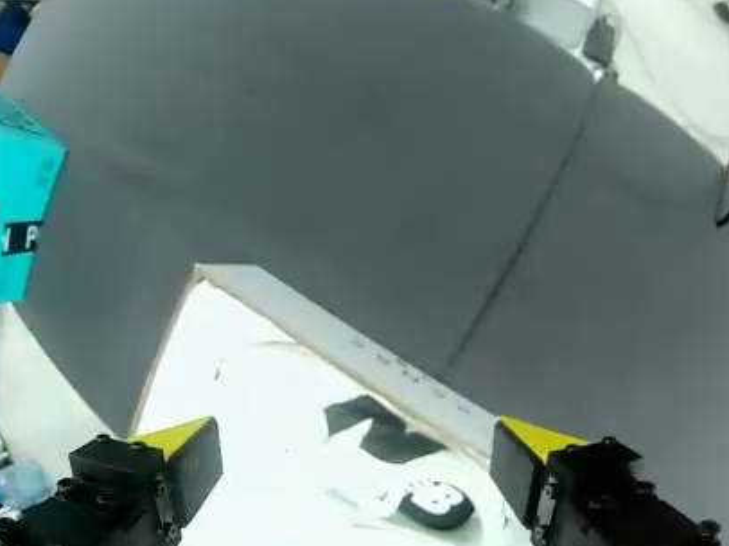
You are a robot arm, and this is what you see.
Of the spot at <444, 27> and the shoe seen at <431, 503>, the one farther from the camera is the spot at <444, 27>.
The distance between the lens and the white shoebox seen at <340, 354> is 27.2 cm.
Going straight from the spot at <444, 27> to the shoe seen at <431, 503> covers 44.2 cm.
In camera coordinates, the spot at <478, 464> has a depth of 23.3 cm.
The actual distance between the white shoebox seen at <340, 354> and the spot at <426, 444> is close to 9.9 cm.
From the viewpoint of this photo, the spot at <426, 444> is 27.3 cm away.
